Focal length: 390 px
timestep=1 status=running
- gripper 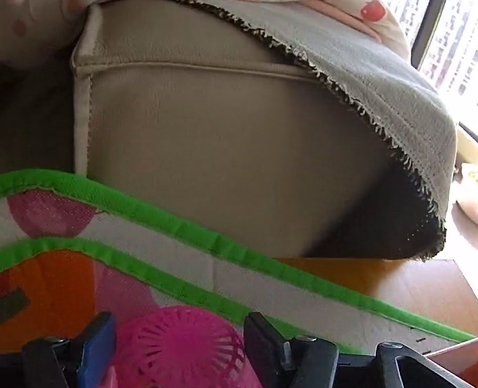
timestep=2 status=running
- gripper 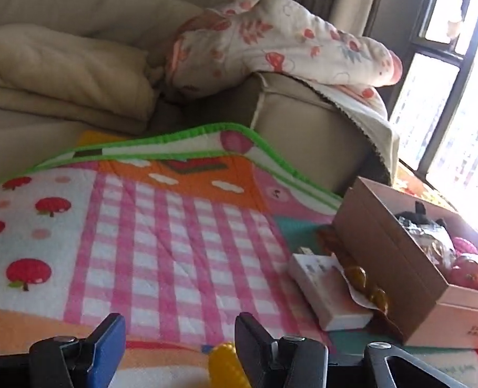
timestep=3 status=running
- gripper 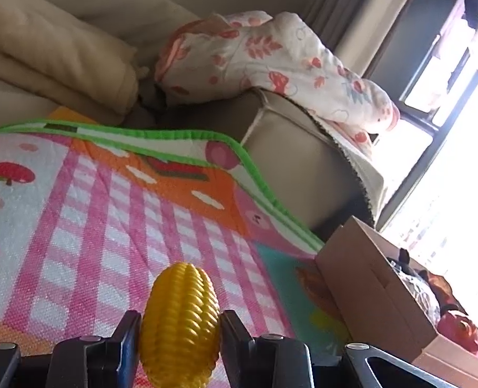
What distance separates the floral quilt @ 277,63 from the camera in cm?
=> 55.6 cm
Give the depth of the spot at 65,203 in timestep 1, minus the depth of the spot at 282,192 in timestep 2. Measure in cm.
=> -31.0 cm
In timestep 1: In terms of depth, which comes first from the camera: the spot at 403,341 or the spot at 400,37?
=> the spot at 403,341
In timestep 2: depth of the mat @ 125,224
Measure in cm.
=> 30.7 cm
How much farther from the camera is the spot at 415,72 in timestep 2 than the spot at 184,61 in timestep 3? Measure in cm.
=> 242.9 cm
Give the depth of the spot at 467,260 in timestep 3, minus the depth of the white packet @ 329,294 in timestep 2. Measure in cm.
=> 193.1 cm
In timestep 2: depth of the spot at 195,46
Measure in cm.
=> 60.2 cm
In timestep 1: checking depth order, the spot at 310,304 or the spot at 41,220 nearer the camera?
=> the spot at 41,220
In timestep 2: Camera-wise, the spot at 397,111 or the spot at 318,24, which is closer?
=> the spot at 318,24
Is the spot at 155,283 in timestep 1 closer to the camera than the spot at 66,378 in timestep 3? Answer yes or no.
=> no
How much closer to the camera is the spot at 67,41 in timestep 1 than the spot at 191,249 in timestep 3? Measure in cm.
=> 6.3 cm
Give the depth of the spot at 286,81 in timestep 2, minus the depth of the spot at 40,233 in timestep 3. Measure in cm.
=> 35.4 cm
